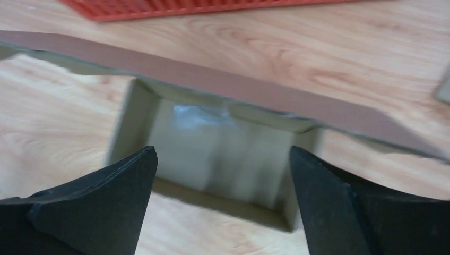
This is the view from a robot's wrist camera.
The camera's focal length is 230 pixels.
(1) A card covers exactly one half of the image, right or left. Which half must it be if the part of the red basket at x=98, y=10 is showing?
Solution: Right.
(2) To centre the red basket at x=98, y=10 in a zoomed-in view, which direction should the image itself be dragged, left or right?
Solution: Right.
